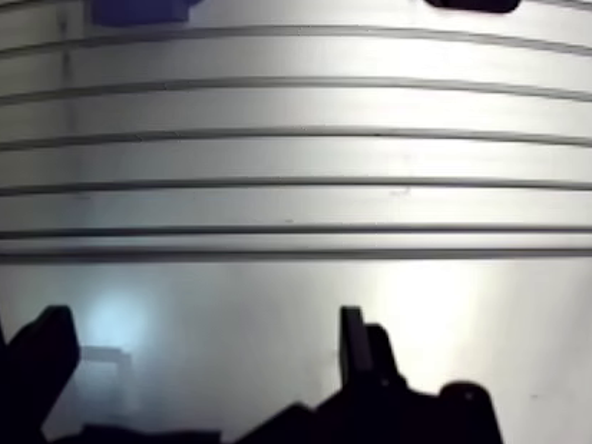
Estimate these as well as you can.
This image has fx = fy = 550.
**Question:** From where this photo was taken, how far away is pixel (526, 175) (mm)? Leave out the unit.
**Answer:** 549

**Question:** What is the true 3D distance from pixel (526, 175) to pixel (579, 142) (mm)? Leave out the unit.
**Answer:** 76

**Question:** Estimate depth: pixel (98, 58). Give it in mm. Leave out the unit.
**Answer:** 506

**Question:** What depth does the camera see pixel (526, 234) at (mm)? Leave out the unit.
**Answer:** 571

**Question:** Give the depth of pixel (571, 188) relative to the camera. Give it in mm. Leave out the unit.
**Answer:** 556

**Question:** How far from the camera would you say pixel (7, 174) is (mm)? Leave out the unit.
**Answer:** 539

